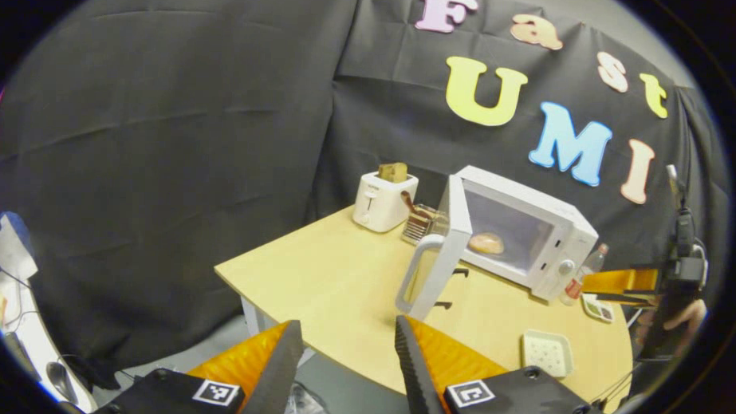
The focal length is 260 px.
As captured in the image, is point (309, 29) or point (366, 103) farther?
point (366, 103)

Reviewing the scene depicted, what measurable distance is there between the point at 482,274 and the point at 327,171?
88.6 cm

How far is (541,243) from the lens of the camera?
1.898 feet

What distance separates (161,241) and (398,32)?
139.5 cm

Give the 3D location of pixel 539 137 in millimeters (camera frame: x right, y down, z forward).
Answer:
(742, -342, 874)

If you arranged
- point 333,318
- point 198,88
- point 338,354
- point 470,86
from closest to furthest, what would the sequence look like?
point 338,354 < point 333,318 < point 198,88 < point 470,86

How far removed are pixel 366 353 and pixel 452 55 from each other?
49.24 inches

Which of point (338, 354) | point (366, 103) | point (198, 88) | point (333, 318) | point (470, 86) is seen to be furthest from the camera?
point (366, 103)

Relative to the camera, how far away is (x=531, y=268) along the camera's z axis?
1.948 feet

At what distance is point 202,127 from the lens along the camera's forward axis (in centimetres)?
61.1

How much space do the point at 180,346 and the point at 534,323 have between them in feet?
4.192

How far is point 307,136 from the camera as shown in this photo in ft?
3.394

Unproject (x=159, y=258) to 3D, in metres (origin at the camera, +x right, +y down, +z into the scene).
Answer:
(-0.658, 0.181, 0.588)

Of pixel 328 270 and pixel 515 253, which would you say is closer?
pixel 328 270

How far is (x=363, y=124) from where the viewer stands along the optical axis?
112.0 cm

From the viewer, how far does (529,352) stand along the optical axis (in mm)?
383

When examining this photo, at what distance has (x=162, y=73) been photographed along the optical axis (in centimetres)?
41.2

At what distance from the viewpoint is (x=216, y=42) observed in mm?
512

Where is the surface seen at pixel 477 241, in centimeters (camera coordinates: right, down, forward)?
(31.7, 10.9, 68.2)

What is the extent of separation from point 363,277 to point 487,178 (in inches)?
20.04

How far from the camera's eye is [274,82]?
2.555 feet

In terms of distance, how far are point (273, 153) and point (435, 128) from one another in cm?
68.1

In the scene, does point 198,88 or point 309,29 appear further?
point 309,29
